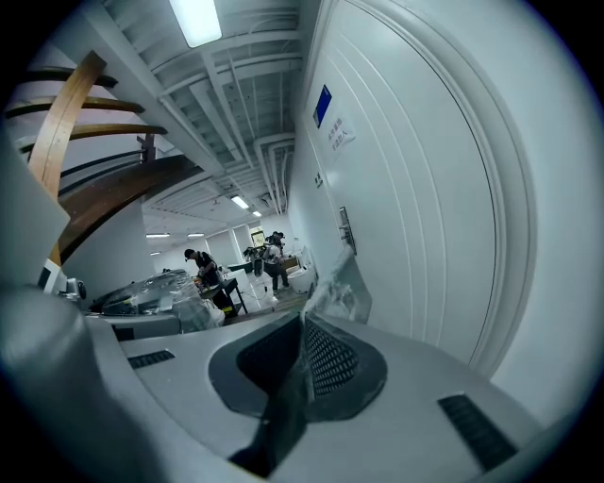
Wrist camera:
[request] Ranking the white wall at (425, 218) and point (385, 265) by distance from the camera, which comes out farther? Tell me briefly.
[reply] Point (385, 265) sits farther back.
[request] Tell me the distance from the viewpoint to point (433, 267). Tell me briefly.
[reply] About 375 millimetres from the camera.
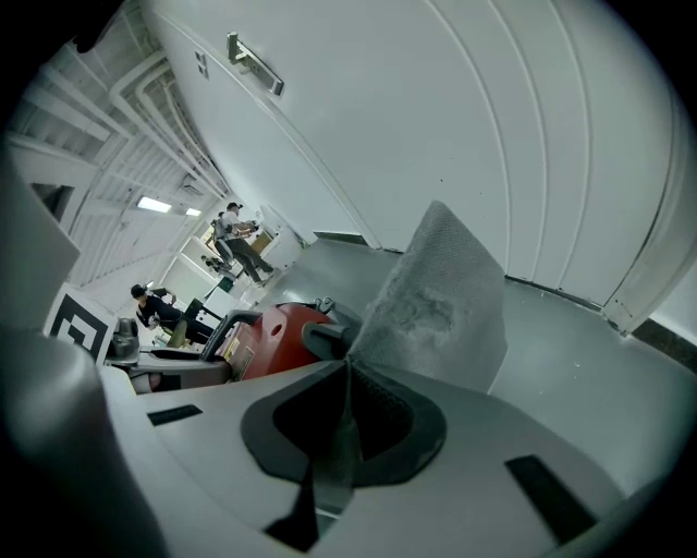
[request] Ranking point (290, 130) and point (498, 257) by distance from the camera, which comes out farther? Tell me briefly.
[reply] Point (290, 130) sits farther back.
[request] Tell me the distance from the viewpoint to point (327, 207). Tell me briefly.
[reply] About 942 millimetres from the camera.
